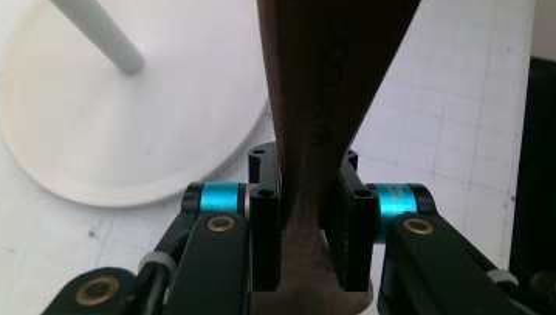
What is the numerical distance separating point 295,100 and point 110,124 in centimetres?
20.0

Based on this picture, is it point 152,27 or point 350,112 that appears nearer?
point 350,112

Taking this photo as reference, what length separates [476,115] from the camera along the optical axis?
0.748 ft

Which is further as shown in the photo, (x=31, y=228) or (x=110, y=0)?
(x=110, y=0)

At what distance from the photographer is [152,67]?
0.775 feet

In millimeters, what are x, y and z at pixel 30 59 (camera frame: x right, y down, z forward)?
(-185, -73, 242)

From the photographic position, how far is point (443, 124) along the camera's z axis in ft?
0.745

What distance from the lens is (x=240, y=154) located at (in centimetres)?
22.6

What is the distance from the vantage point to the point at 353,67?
5.6 cm

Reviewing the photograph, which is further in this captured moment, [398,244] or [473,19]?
[473,19]

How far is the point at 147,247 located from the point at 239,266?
0.592 feet

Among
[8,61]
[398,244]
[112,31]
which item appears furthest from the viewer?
[8,61]

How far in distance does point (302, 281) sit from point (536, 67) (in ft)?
1.317

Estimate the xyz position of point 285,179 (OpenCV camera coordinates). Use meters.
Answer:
(0.002, 0.006, 0.087)

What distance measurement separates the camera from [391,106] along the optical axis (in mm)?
233

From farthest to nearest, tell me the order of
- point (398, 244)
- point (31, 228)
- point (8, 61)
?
1. point (8, 61)
2. point (31, 228)
3. point (398, 244)

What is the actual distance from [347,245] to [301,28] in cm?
4.7

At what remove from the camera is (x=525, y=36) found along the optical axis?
9.51 inches

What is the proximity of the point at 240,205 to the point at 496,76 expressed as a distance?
232mm

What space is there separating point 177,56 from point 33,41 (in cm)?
11.5

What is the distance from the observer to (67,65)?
23.9 centimetres

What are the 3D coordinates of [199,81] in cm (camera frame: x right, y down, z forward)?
(-5.5, -5.3, 23.2)

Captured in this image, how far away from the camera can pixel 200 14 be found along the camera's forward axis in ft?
0.809
